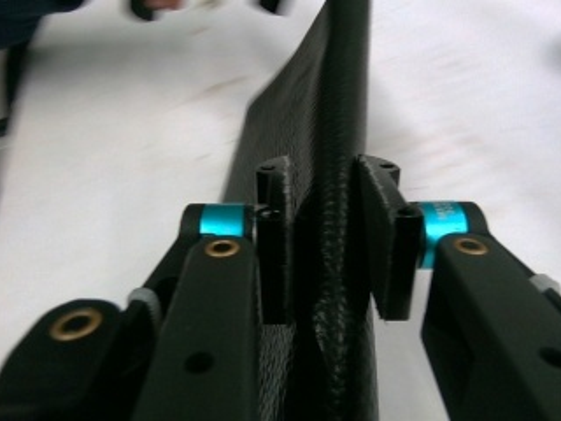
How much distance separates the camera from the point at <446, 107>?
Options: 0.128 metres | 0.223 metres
0.223 metres
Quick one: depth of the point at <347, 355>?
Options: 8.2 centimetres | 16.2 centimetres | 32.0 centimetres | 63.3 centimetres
8.2 centimetres
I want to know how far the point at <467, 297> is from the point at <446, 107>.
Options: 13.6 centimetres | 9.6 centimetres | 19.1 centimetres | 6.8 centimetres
19.1 centimetres
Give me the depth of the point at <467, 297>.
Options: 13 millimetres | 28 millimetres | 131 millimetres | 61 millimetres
61 millimetres
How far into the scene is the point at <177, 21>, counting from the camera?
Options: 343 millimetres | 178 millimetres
343 millimetres
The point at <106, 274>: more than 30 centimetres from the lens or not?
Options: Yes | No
No
